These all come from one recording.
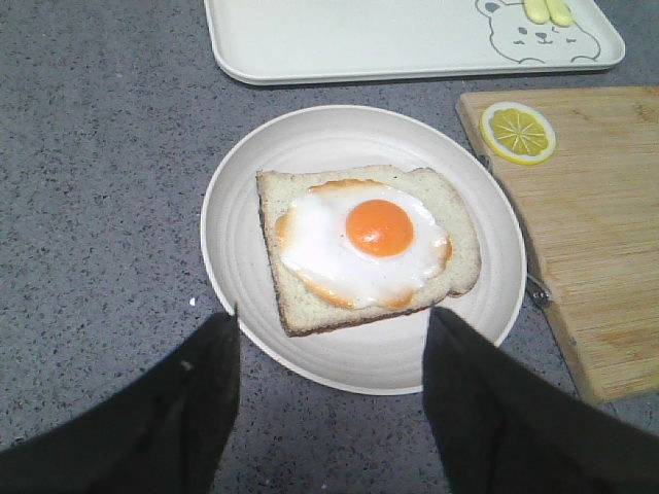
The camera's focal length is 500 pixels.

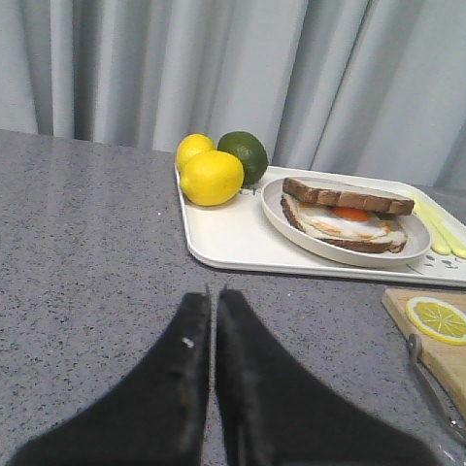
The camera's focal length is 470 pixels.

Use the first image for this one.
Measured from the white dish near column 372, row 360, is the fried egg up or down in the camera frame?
Up
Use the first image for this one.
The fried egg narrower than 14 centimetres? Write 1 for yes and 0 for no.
1
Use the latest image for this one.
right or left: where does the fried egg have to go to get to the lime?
Left
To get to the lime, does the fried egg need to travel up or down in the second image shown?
Up
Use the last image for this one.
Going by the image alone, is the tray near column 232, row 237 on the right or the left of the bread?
Left
